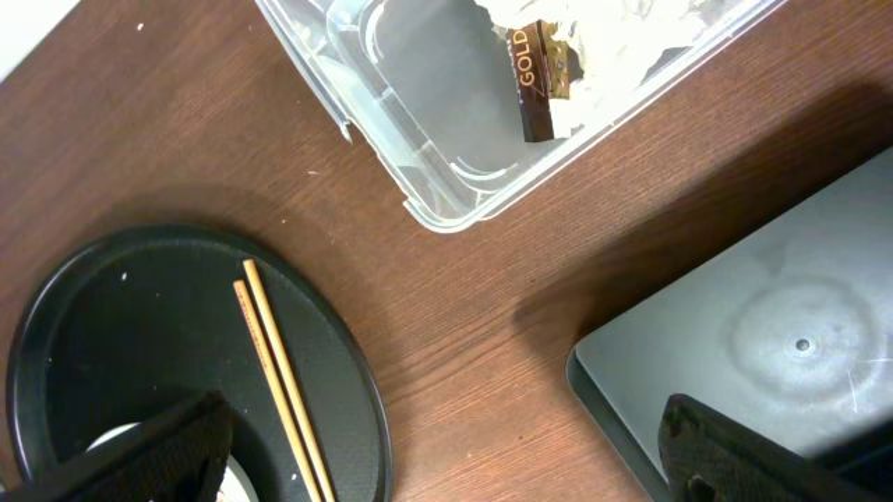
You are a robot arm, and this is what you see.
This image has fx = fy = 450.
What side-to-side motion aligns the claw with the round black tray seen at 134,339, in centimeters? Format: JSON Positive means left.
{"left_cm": 27.0}
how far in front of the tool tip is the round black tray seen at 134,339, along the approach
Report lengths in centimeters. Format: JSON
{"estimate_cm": 25.0}
